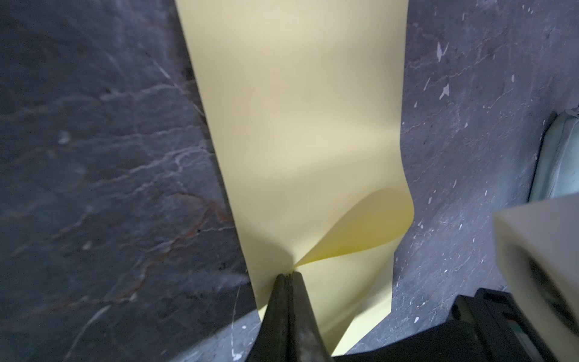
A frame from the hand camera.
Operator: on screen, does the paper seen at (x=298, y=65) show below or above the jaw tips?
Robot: above
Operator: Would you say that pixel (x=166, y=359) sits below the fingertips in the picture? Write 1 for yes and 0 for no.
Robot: 1
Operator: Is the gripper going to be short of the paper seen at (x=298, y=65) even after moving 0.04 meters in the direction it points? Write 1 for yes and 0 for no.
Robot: 0
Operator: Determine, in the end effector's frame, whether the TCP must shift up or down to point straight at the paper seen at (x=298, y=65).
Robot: up
